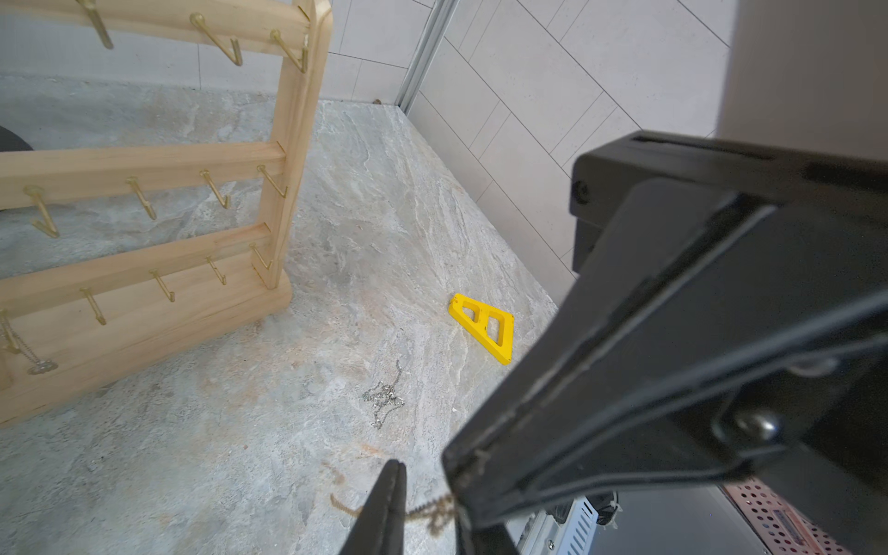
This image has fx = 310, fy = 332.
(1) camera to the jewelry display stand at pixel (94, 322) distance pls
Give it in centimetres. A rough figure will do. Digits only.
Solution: 26
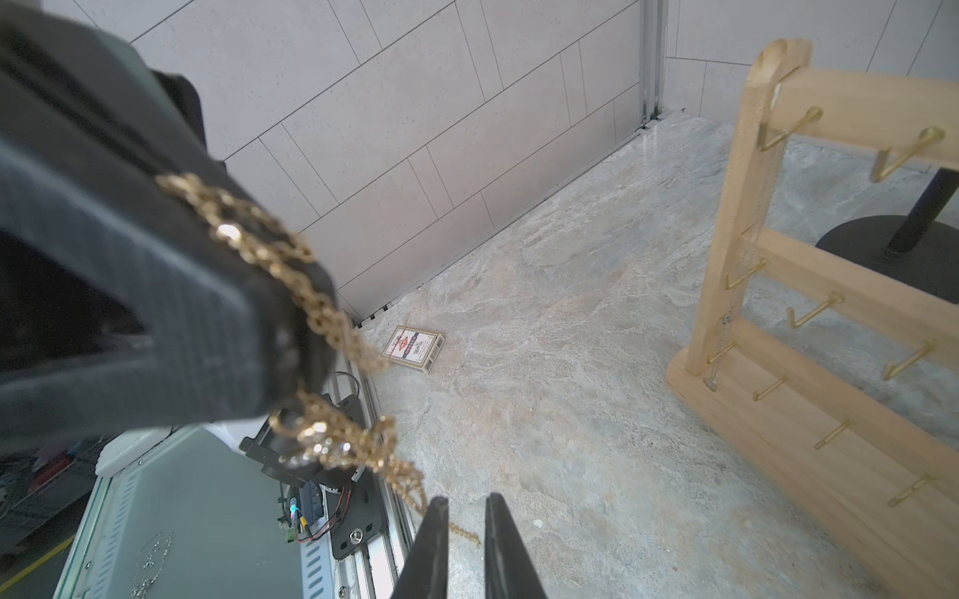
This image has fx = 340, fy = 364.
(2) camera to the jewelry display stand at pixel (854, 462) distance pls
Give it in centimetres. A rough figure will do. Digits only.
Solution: 22
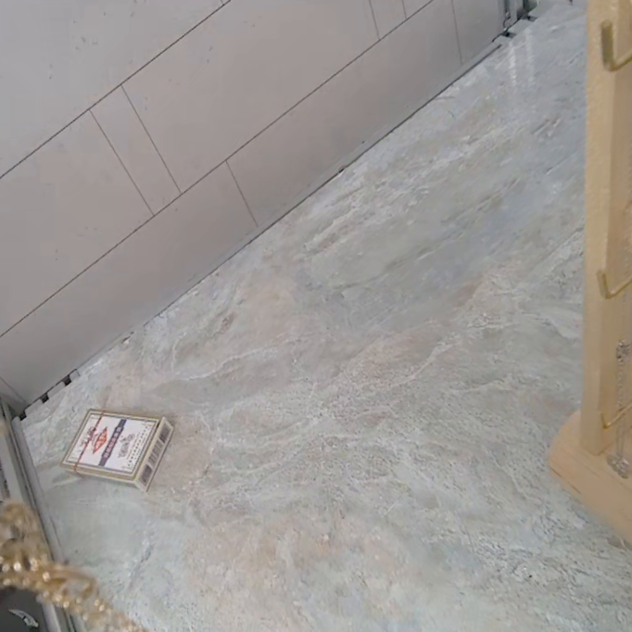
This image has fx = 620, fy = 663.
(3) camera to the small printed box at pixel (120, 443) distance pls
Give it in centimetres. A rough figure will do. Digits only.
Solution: 55
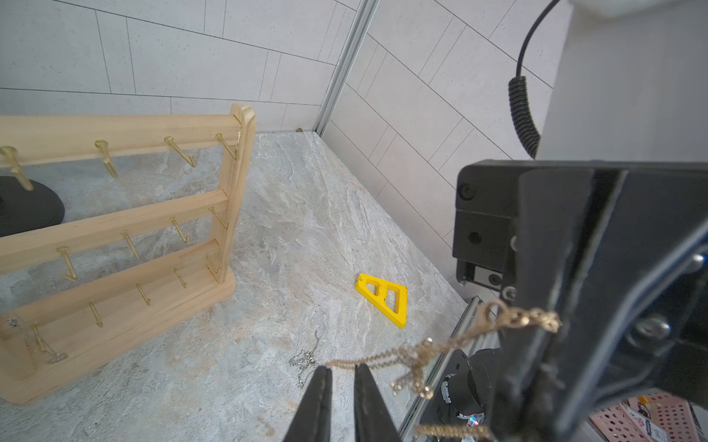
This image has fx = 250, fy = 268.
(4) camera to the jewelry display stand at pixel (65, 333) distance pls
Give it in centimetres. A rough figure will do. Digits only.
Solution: 27
